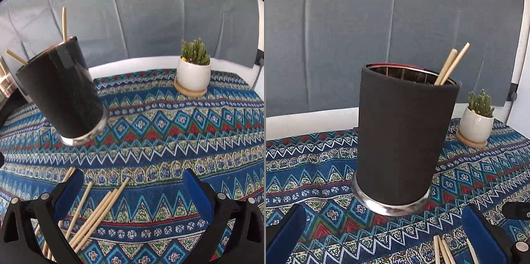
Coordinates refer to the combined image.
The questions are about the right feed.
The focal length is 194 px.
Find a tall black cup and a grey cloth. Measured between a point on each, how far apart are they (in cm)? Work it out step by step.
Tall black cup: pixel (402, 135), depth ≈ 18.2 cm
Grey cloth: pixel (321, 26), depth ≈ 34.0 cm
Offset in the image plane ≈ 30.0 cm
Depth offset = 34.0 − 18.2 = 15.8 cm
Total distance = √(offset in the image plane² + depth offset²) = √(30.0² + 15.8²) = 33.9 cm
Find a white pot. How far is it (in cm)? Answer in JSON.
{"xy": [477, 123], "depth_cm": 38.1}
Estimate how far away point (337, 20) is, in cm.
34.6
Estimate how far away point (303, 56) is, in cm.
36.4
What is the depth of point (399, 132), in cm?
18.1
